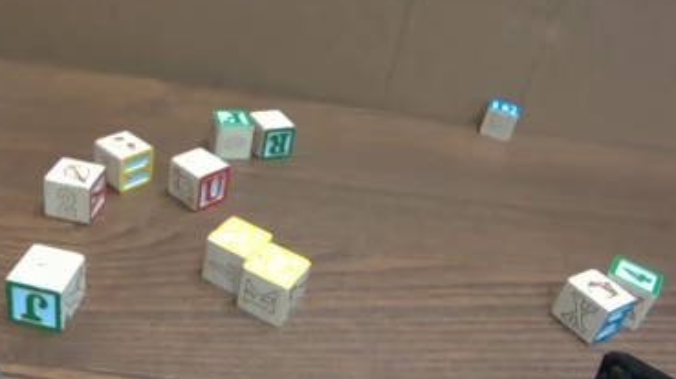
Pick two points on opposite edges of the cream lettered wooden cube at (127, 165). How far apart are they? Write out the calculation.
Physical size ≈ 4.0 cm
Endpoints: (116, 134), (135, 186)
Size in the image = sqrt((135 - 116)^2 + (186 - 134)^2) = 55 px
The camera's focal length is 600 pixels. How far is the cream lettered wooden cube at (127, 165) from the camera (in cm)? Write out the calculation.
Distance from the camera = focal length * physical size / size in the image = 600 * 4.0 / 55 = 43.6 cm
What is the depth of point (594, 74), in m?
0.617
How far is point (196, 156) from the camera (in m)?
0.429
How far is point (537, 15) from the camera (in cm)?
58.5
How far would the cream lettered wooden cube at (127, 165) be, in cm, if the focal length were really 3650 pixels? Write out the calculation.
Distance from the camera = focal length * physical size / size in the image = 3650 * 4.0 / 55 = 265.5 cm
